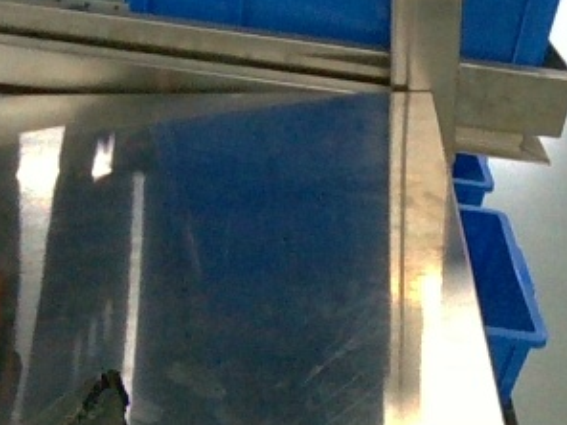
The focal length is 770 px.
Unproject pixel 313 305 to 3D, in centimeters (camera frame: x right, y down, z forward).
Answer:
(1.8, 5.6, 45.7)

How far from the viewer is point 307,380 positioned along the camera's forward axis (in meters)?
0.399

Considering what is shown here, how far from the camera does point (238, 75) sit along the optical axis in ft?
2.516

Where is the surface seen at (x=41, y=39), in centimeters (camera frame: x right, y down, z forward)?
(-24.1, -17.4, 79.7)

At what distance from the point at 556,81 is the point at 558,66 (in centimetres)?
3.5

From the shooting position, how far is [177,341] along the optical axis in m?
0.432

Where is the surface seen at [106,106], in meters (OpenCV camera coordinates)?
(-0.165, -0.100, 0.744)

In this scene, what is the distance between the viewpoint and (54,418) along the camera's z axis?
0.092 m

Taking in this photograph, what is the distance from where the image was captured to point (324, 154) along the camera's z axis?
63.9cm

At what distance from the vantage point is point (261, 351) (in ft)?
1.382

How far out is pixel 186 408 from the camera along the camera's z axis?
0.385 m

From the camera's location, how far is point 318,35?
0.817m

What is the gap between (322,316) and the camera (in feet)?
1.466

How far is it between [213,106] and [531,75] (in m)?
0.326

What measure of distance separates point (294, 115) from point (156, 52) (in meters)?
0.180

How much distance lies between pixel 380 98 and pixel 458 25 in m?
0.100
